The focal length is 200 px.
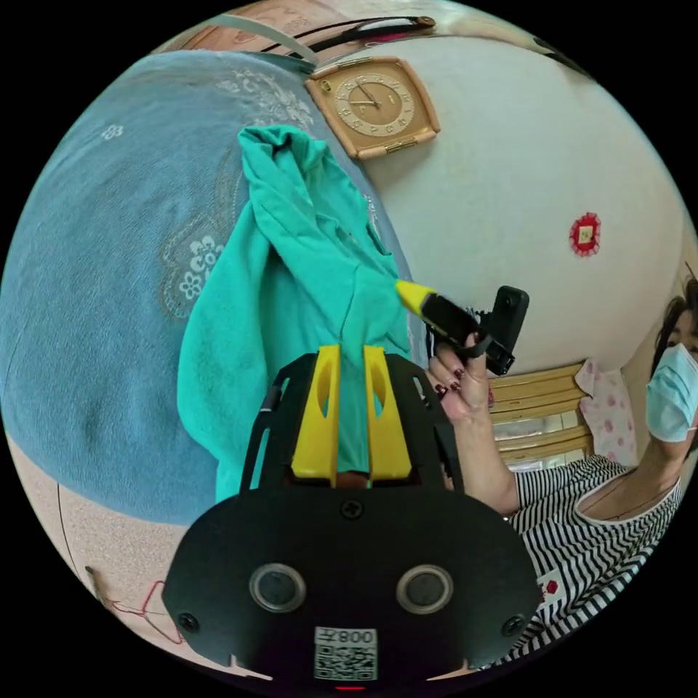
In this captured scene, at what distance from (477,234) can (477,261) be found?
6.87 inches

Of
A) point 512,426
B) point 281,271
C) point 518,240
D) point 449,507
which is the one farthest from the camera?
point 512,426

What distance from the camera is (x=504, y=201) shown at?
63.9 cm

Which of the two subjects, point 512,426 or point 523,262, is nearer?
point 523,262

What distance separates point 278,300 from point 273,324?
31 mm

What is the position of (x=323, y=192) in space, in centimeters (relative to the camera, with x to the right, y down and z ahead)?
(-5.6, -33.4, 33.7)

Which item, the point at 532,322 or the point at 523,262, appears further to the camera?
the point at 532,322

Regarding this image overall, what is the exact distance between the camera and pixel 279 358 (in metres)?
0.213

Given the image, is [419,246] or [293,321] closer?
[293,321]

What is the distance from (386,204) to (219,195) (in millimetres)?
924

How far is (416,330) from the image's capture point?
41.76 inches

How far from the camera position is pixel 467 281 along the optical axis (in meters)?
1.104

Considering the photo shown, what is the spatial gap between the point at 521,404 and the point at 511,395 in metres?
0.154

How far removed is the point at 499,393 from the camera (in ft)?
6.221

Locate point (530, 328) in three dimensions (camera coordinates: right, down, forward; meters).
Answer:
(1.508, -0.233, 1.320)

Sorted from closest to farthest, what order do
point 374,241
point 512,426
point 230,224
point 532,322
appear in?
1. point 230,224
2. point 374,241
3. point 532,322
4. point 512,426

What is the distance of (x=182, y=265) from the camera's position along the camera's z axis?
0.413ft

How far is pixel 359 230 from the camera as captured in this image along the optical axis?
49.2cm

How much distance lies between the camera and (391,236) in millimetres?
835

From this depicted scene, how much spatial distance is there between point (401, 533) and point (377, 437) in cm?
3.6

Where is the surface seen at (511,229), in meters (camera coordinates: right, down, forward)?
(0.839, -0.663, 0.748)

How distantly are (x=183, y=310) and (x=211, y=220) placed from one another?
0.098 metres

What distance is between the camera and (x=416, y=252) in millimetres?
1019
